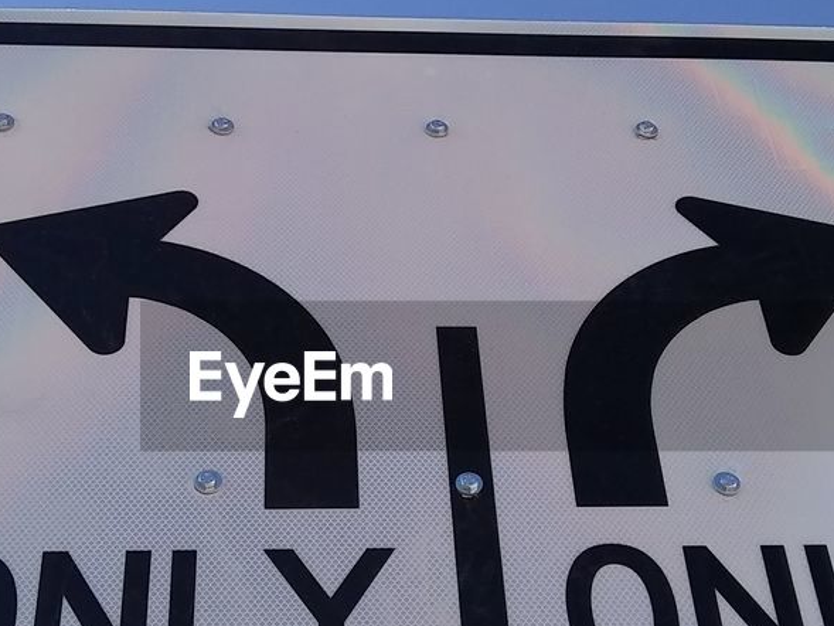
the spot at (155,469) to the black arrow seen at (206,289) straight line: 176 mm
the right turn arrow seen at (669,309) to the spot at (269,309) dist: 286 mm
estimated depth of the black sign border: 1168 mm
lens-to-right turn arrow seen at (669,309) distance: 1315 mm
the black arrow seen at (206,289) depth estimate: 1299 mm
